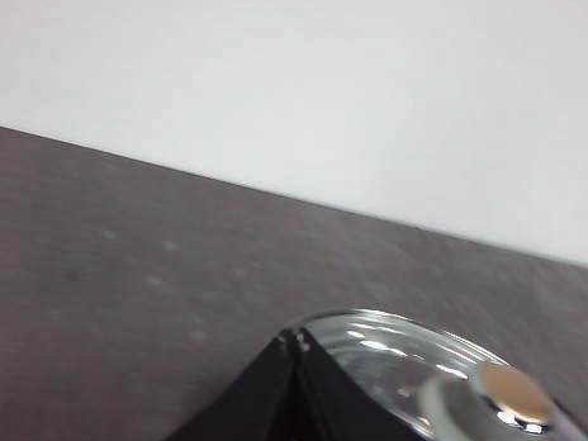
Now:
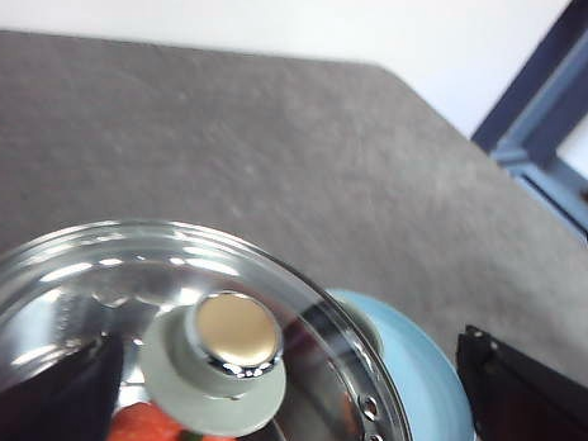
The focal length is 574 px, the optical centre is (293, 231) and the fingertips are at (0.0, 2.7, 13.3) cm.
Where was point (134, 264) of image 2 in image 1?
[414, 361]
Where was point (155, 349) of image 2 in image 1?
[435, 402]
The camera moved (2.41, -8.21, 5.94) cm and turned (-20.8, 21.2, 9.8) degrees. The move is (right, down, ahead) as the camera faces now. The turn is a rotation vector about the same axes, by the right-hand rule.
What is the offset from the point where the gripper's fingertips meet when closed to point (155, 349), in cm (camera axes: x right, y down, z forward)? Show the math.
In image 1: (435, 402)
Lens distortion: small
Without the rotation = (435, 402) rotated by (20.8, -21.2, -9.8) degrees = (225, 179)
Parallax in y = 179 - 349 = -170 px
Pixels from centre = 179 - 231 = -52 px
Depth = (focal length · move down - pixels from centre · move ahead) / parallax = (574 · (-8.21) - (-52) · 5.94) / (-170) = (-4712.54 - (-308.88)) / (-170) = -4403.66 / (-170) = 25.9 cm
Right of the camera = (x - centre x) · depth / focal length = (155 - 293) · 25.9 / 574 = -6.2 cm
Down from the camera = (y - centre y) · depth / focal length = (349 - 231) · 25.9 / 574 = 5.3 cm
Offset = (right, down, depth) - fingertips = (-6.2, 5.3, 25.9) - (0.0, 2.7, 13.3) = (-6.2, 2.6, 12.6) cm
Between the fingers? no
